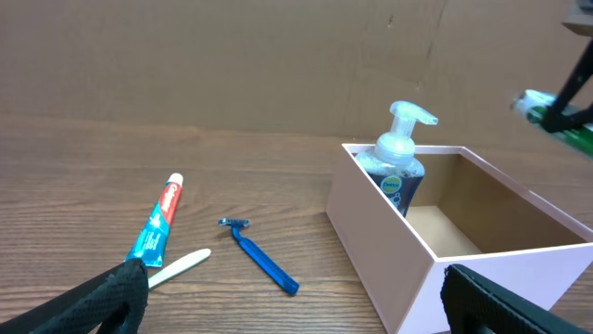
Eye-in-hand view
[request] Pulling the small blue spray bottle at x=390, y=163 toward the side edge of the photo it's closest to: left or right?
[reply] right
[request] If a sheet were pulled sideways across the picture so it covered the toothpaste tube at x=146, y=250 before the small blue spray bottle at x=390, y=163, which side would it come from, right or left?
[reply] left
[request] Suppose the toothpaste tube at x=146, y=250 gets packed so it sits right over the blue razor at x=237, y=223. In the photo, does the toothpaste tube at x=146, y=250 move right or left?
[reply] right
